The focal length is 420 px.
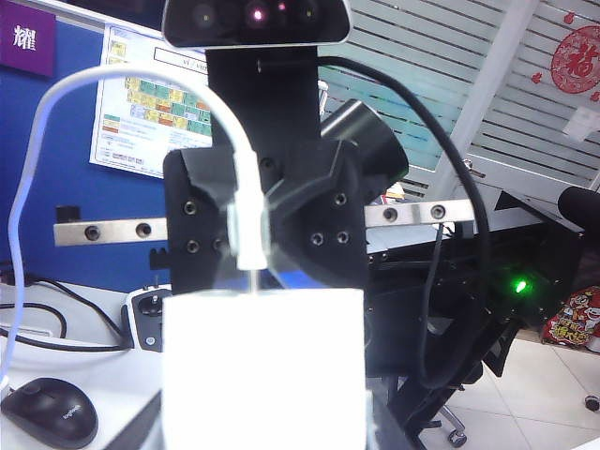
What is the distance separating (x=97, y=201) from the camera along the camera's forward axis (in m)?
0.691

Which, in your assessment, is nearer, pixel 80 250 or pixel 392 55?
pixel 80 250

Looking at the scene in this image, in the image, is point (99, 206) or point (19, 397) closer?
point (19, 397)

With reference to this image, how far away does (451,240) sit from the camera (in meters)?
0.353

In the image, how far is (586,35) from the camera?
1726mm

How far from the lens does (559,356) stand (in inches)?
90.59

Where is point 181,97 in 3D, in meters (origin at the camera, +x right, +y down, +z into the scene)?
(-0.186, -0.190, 0.628)

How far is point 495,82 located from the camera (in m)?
1.792

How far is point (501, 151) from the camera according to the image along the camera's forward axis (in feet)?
6.347

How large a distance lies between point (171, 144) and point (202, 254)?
1.764ft

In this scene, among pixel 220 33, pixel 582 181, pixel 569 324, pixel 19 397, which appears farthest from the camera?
pixel 569 324

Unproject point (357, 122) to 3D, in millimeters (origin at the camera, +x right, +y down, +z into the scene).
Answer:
(29, -61, 251)

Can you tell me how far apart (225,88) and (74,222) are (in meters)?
0.086

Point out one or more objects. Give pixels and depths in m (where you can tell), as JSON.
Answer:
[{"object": "mouse", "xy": [50, 412], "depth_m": 0.468}, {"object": "Type-C charging cable", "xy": [106, 71]}]

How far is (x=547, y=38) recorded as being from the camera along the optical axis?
1.726 m

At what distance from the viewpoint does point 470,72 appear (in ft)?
5.832

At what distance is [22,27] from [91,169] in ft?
0.681

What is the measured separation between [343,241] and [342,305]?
0.283 feet
